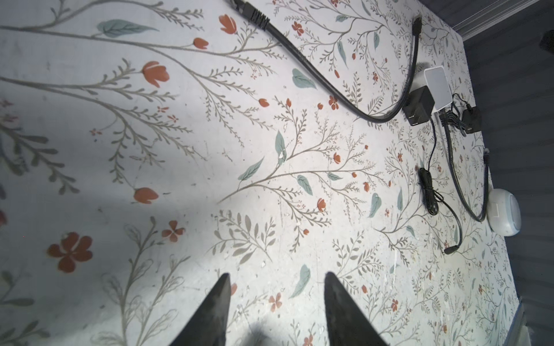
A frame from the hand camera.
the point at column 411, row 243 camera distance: 27.1 centimetres.
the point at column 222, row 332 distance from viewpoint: 8.3 centimetres.
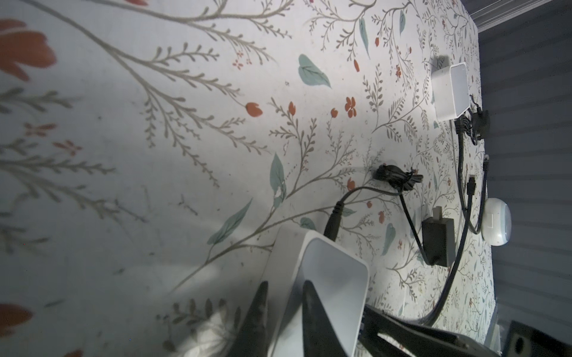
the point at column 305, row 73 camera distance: 13.5 centimetres.
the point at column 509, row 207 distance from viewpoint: 54.1 centimetres.
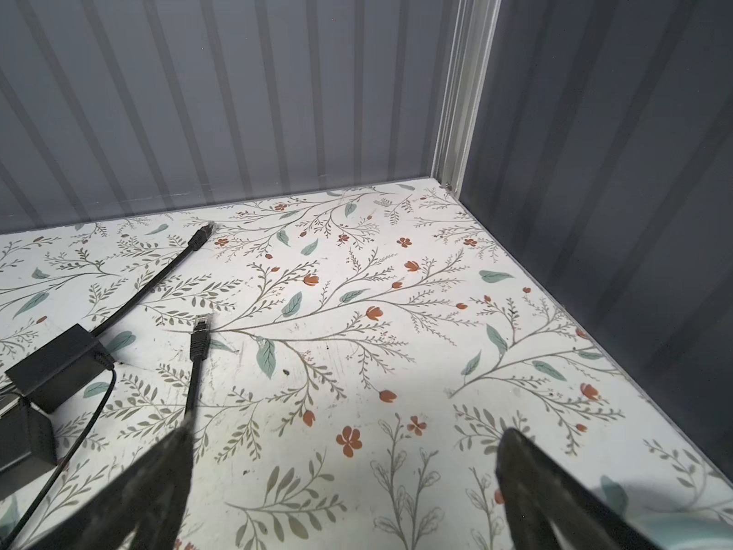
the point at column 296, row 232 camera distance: 36.9 centimetres.
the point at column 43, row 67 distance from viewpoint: 30.3 centimetres.
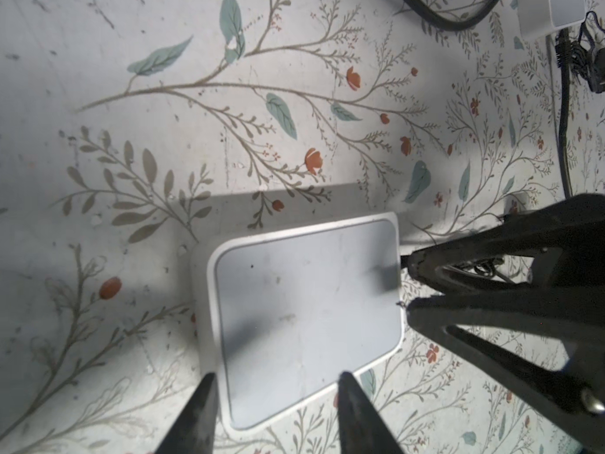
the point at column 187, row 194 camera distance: 11.5 centimetres.
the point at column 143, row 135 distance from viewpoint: 10.4 centimetres.
